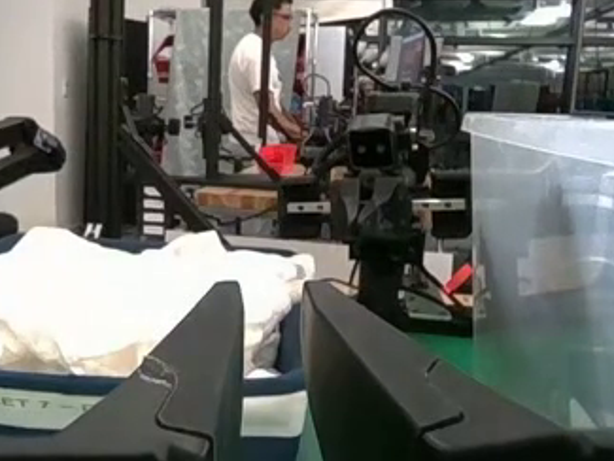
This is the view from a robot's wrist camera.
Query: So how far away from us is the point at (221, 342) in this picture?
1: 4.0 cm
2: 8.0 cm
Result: 2: 8.0 cm
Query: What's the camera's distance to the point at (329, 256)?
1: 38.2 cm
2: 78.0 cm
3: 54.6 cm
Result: 2: 78.0 cm
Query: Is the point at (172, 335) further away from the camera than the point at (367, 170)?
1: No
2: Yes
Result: 1: No
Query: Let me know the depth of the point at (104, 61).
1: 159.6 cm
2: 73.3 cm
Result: 2: 73.3 cm
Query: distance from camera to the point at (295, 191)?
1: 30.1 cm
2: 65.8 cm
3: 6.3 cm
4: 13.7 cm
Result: 2: 65.8 cm
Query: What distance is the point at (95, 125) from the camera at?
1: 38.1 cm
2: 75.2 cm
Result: 2: 75.2 cm
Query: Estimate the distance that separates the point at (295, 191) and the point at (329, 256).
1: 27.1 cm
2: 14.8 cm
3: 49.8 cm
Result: 2: 14.8 cm
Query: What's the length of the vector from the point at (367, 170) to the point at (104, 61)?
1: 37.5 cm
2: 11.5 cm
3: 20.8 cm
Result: 1: 37.5 cm
